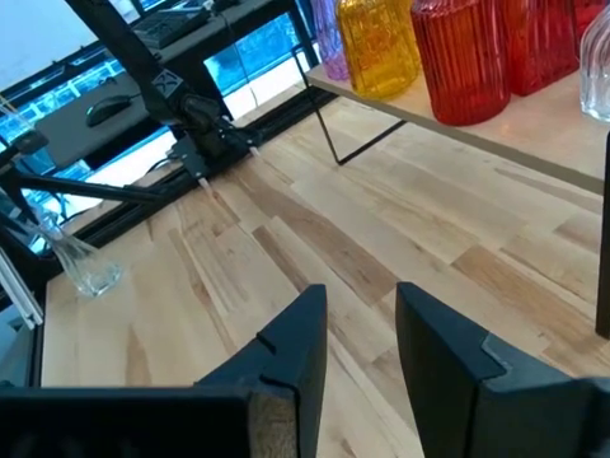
Suppose the image were accidentally flipped top-to-bottom. On which side of centre would the red vase near (458,24) then be, left or right?
(A) left
(B) right
B
Suppose someone pokes the red vase near (458,24) so it slides right in the picture; does it go toward the centre or away from the centre of the frame?
(A) toward the centre
(B) away from the centre
B
